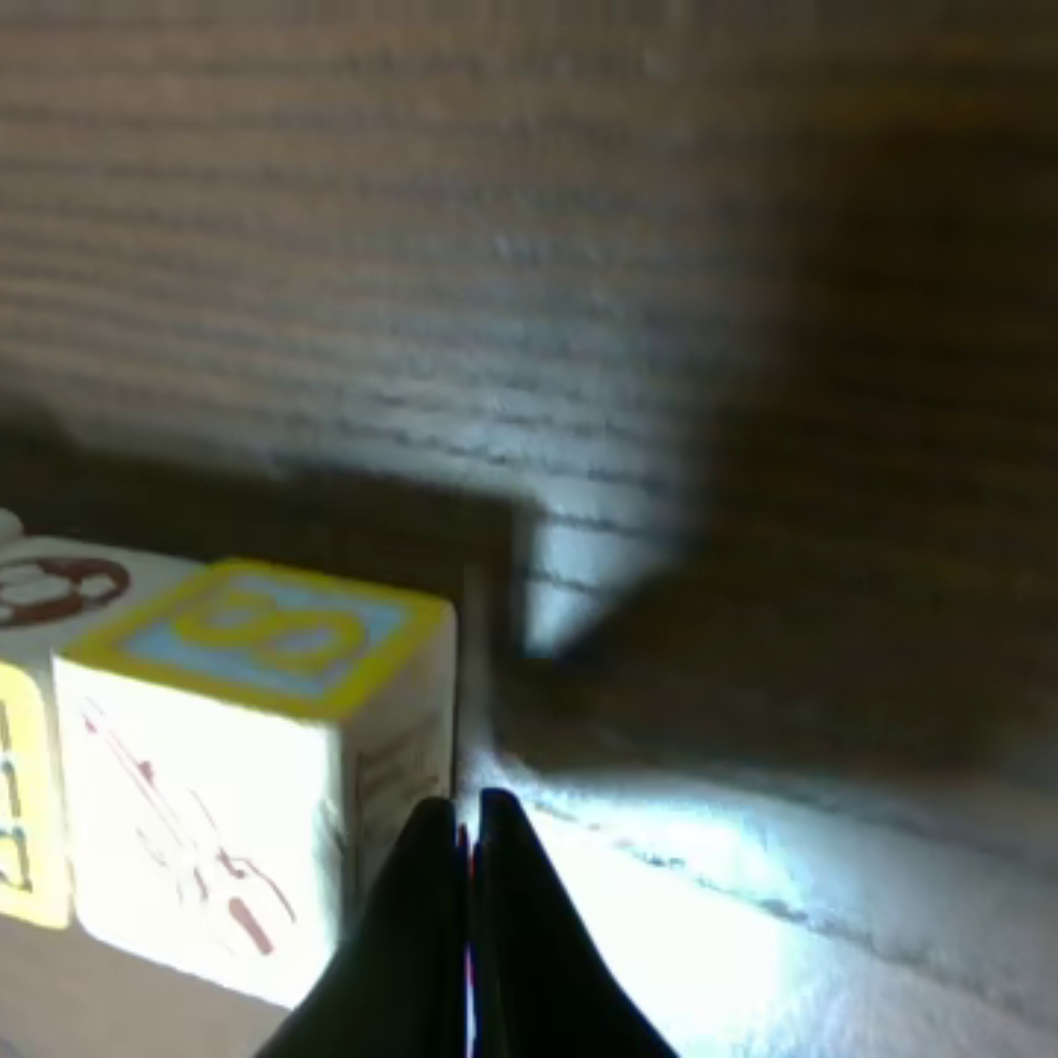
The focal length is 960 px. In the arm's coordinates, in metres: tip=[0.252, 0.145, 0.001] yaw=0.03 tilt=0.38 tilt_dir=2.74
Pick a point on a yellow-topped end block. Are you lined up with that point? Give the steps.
Yellow-topped end block: at (265, 662)
Where the gripper would land: (494, 798)
Offset right in the picture ≈ -0.014 m
Offset up in the picture ≈ 0.023 m
Picture right, in the arm's axes = (cos(yaw), sin(yaw)) = (cos(0.03), sin(0.03)) = (1.000, 0.030)
Picture up, in the arm's axes = (-sin(yaw), cos(yaw)) = (-0.030, 1.000)
Move = offset right × picture right + offset up × picture up = -0.014 × (1.000, 0.030) + 0.023 × (-0.030, 1.000) = (-0.015, 0.023) m
Target = tip + move = (0.252, 0.145) + (-0.015, 0.023) = (0.237, 0.168) m
Length of the move = √((-0.015)² + 0.023²) = 0.027 m
Lined up (within 0.02 m)? 0.027 ≥ 0.02, so no
